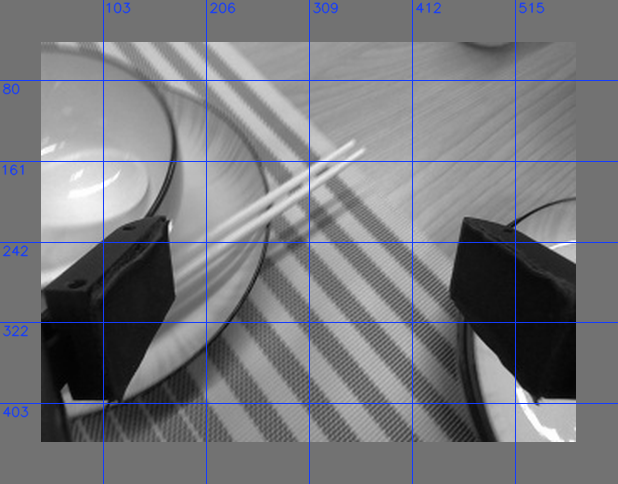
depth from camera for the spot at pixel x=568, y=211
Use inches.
7.7
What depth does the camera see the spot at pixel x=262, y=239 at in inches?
6.7
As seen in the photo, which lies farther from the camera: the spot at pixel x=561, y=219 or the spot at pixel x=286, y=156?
spot at pixel x=286, y=156
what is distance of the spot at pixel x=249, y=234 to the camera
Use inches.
7.0
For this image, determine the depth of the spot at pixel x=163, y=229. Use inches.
3.7
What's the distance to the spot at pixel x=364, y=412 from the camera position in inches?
6.8
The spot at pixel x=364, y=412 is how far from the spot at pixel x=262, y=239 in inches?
3.8
